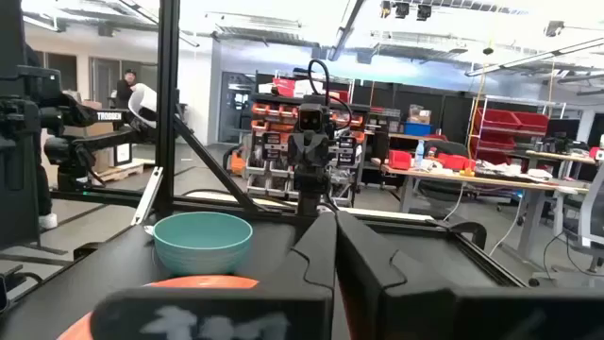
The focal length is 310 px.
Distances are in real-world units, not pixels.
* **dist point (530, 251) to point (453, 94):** 2.11m
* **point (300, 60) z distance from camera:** 4.58m
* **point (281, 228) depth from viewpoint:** 0.67m
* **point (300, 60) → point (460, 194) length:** 3.03m
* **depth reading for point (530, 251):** 2.48m
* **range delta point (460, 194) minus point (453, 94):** -1.25m
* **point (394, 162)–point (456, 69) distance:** 2.84m
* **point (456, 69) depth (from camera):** 4.20m
